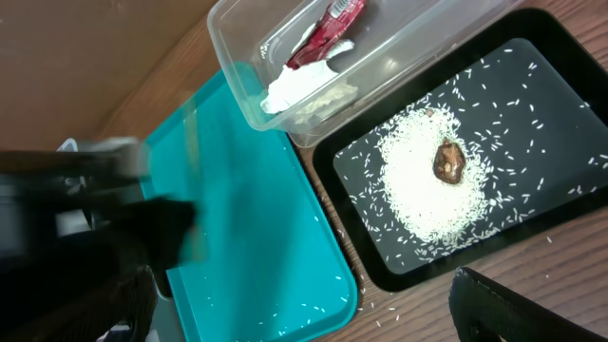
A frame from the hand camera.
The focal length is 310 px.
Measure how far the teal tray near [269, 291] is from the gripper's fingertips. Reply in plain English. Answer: Estimated at 363 mm.
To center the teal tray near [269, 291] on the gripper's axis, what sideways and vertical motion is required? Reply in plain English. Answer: It's 46 mm to the left and 261 mm down in the gripper's frame.
